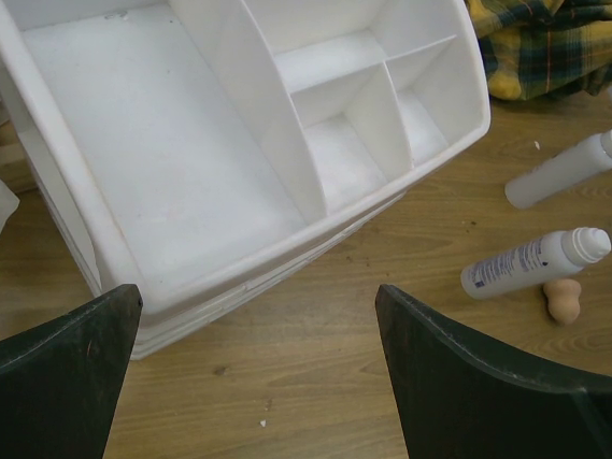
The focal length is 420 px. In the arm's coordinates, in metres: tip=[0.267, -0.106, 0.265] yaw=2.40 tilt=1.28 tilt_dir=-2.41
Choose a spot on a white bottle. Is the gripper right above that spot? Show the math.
White bottle: pixel (557, 255)
Going straight down, the gripper lands at: (176, 363)
Error right in the picture ≈ 0.323 m
Error up in the picture ≈ 0.096 m
Picture right, in the arm's axes = (cos(yaw), sin(yaw)) = (cos(2.40), sin(2.40)) = (-0.737, 0.675)
Picture up, in the arm's axes = (-sin(yaw), cos(yaw)) = (-0.675, -0.737)
Move = error right × picture right + error up × picture up = 0.323 × (-0.737, 0.675) + 0.096 × (-0.675, -0.737) = (-0.303, 0.147) m
Goal = tip + move = (0.267, -0.106) + (-0.303, 0.147) = (-0.036, 0.041) m
Distance to move = √((-0.303)² + 0.147²) = 0.337 m
Lined up (within 0.02 m)? 0.337 ≥ 0.02, so no
